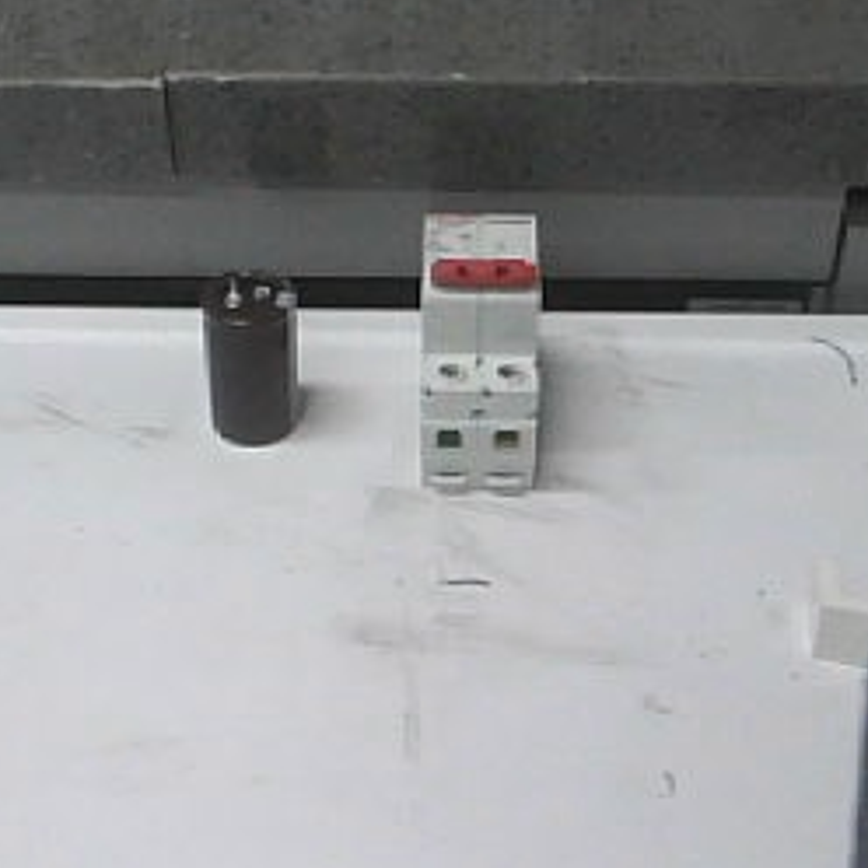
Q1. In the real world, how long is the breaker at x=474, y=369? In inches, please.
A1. Estimated 3 inches.

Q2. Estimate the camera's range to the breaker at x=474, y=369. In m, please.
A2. The breaker at x=474, y=369 sits about 0.53 metres away.

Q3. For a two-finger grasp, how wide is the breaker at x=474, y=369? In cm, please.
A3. Roughly 4 centimetres.

